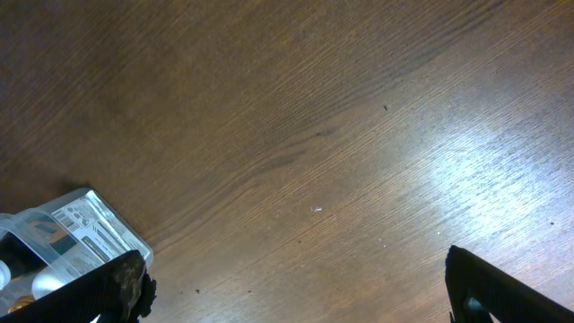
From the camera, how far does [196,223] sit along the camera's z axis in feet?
1.051

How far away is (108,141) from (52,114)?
0.061 m

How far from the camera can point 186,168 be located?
0.303 metres

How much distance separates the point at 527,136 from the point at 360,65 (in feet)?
0.591

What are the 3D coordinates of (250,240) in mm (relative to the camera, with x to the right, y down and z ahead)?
(-37, 88, 324)

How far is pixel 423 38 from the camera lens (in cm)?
26.1

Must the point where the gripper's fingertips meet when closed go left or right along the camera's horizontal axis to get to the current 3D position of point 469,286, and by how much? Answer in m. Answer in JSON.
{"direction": "right", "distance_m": 0.049}

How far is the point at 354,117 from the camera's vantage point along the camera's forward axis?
0.283m

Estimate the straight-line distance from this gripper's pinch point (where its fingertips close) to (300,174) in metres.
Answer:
0.208

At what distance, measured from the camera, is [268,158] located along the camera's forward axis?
0.297 meters

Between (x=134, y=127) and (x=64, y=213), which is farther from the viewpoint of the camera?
(x=134, y=127)

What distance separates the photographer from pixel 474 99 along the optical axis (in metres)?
0.274

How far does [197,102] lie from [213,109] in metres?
0.016

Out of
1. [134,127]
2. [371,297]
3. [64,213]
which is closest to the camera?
[64,213]

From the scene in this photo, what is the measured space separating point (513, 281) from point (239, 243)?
28.3 cm

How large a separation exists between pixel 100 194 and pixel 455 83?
37.8 centimetres

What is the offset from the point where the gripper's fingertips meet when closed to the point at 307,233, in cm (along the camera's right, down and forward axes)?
(2.5, 4.6, 22.4)

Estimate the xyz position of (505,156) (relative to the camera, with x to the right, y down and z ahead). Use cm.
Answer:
(22.1, -0.4, 28.8)

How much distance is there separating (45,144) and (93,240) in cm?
12.2

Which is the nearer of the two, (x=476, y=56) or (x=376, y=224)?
(x=476, y=56)

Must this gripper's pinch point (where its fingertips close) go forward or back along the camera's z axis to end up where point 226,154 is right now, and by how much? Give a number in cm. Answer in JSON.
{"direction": "forward", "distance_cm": 20.3}

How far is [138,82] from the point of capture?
281 mm

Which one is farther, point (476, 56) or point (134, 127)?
point (134, 127)

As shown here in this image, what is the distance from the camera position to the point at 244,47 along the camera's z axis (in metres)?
0.269

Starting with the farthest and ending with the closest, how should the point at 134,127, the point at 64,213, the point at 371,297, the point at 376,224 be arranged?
the point at 371,297 → the point at 376,224 → the point at 134,127 → the point at 64,213

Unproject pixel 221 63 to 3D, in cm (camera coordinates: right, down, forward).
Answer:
(-5.9, -9.1, 27.3)

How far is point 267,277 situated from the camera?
336 mm
